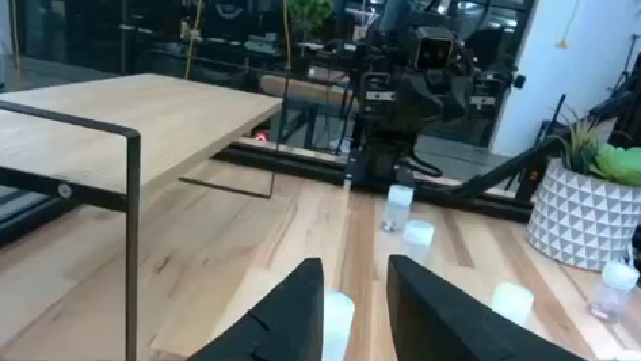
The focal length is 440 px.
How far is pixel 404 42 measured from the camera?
1.977 ft

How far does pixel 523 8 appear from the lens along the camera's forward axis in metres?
3.737

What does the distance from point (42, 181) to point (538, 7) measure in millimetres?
4184

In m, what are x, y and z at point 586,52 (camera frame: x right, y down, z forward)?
(2.189, -1.054, 3.674)

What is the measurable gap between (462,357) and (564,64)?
429.5 centimetres

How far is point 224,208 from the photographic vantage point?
592mm

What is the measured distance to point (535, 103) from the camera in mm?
3838

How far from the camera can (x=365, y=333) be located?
1.280 feet

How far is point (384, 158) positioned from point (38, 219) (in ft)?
1.663

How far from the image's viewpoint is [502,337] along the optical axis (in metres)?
0.065

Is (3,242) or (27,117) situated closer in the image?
(27,117)

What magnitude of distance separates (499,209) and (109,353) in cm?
64.4

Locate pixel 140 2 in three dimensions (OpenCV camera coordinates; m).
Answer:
(-1.411, -1.390, 3.447)

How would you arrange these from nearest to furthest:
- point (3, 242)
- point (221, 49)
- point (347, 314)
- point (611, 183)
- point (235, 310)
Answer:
1. point (347, 314)
2. point (235, 310)
3. point (3, 242)
4. point (611, 183)
5. point (221, 49)

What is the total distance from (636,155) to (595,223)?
111 millimetres

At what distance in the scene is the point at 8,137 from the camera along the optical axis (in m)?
0.274

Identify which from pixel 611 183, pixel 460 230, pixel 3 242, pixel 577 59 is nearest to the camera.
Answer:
pixel 3 242

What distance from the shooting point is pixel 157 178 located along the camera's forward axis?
26.5 centimetres

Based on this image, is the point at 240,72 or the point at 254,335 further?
the point at 240,72

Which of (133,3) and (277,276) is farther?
(133,3)

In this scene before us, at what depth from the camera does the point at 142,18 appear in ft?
11.409

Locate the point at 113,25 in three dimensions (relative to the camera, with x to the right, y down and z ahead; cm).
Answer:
(-166.9, -124.5, 353.4)

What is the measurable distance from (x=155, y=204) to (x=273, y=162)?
0.845 feet
